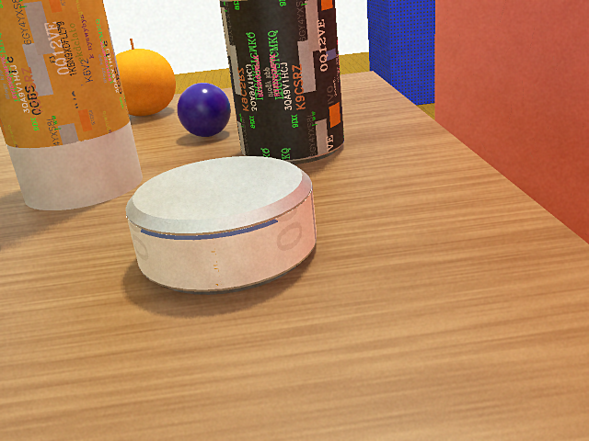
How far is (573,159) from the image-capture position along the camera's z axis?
1.283 feet

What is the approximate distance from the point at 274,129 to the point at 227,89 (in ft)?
0.939

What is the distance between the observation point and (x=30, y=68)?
0.312m

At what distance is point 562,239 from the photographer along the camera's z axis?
0.253 m

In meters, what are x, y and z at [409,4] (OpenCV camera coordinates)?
(0.577, -1.084, 2.851)

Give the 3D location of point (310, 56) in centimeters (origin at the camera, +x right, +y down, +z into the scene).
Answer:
(1.0, -10.1, 35.2)

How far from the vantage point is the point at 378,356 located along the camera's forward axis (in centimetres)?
19.3

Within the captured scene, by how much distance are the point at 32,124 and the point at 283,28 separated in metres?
0.156

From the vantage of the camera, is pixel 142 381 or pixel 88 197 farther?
pixel 88 197

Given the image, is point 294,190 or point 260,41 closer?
point 294,190

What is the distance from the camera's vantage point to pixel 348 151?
0.395 m

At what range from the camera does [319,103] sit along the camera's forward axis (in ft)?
1.201

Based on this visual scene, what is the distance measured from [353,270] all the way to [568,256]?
9.0cm

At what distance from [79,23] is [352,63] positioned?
13.982 feet

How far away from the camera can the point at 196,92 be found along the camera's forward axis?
0.440 m

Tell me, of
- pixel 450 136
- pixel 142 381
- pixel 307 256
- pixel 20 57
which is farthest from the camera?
pixel 450 136

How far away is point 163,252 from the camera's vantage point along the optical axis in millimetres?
233

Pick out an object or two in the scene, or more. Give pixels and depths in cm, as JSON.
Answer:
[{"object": "can", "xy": [223, 224], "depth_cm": 22.4}]
